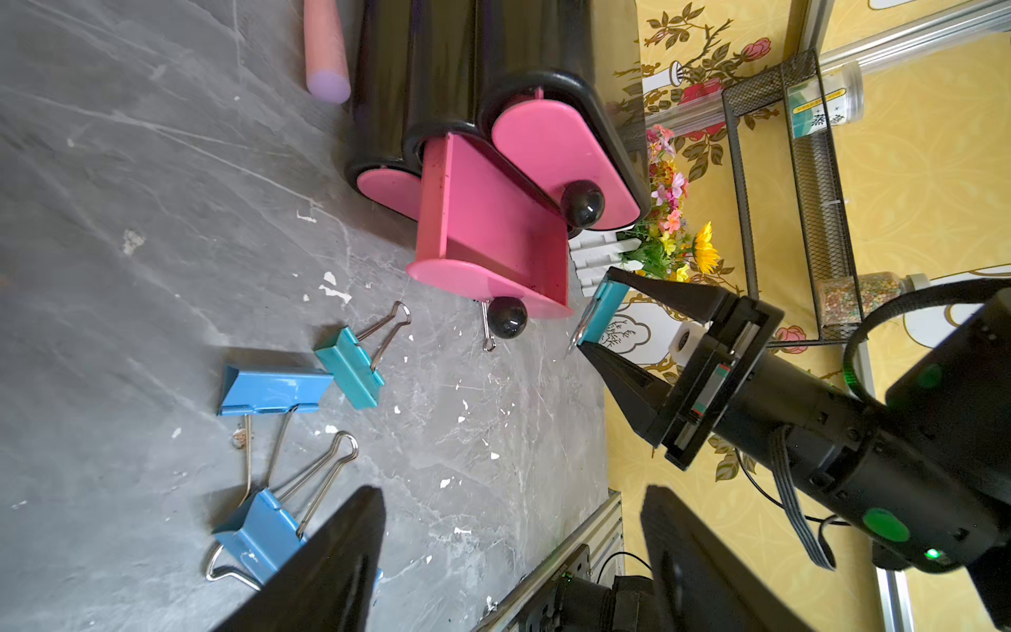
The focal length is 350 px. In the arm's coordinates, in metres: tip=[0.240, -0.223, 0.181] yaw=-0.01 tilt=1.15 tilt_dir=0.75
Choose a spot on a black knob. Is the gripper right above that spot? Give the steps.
Black knob: at (581, 198)
Going straight down, the gripper lands at: (226, 448)
Gap right in the image ≈ 0.120 m
Gap up in the image ≈ 0.143 m
Image right, in the arm's axes = (cos(yaw), sin(yaw)) = (cos(-0.01), sin(-0.01)) = (1.000, -0.010)
Image up, in the arm's axes = (-sin(yaw), cos(yaw)) = (0.010, 1.000)
Move = gap right × image right + gap up × image up = 0.120 × (1.000, -0.010) + 0.143 × (0.010, 1.000) = (0.121, 0.142) m
Target = tip + move = (0.240, -0.223) + (0.121, 0.142) = (0.361, -0.081) m
Distance to move = √(0.121² + 0.142²) = 0.187 m
Lined up (within 0.02 m)? 0.187 ≥ 0.02, so no
